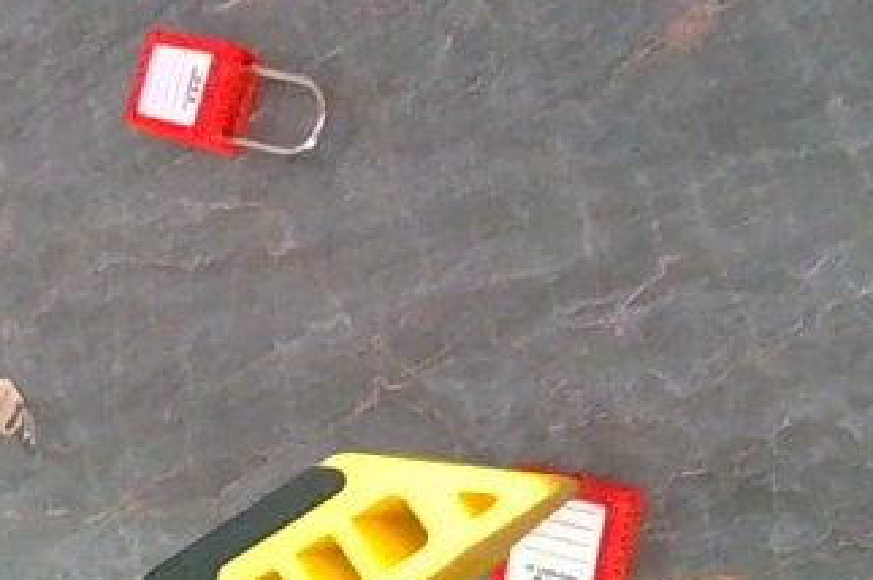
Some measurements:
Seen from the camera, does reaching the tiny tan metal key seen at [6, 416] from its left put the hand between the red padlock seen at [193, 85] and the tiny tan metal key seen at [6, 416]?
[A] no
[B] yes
A
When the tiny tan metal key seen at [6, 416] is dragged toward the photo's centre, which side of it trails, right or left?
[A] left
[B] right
A
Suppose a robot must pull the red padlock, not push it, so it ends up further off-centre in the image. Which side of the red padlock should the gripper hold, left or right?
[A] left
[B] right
A
